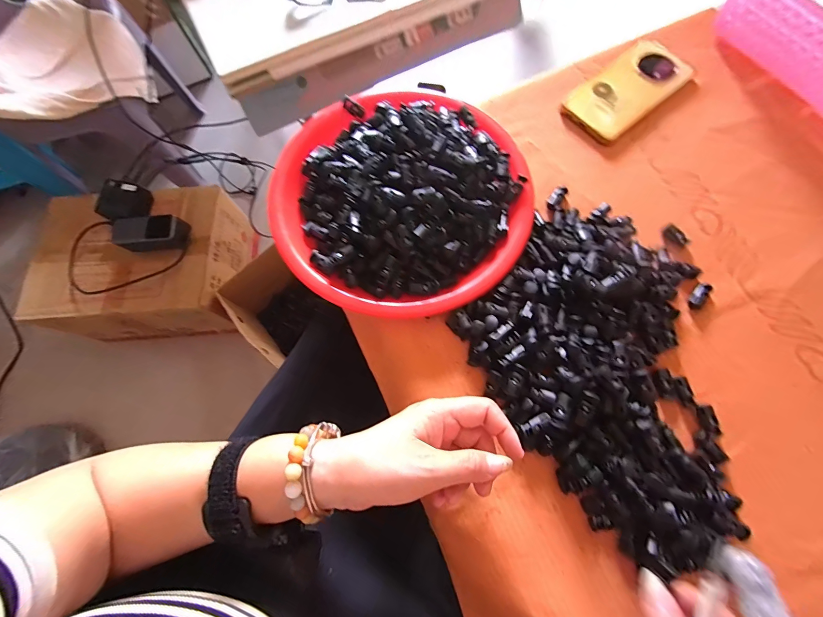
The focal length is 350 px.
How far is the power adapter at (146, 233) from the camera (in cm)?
70.3
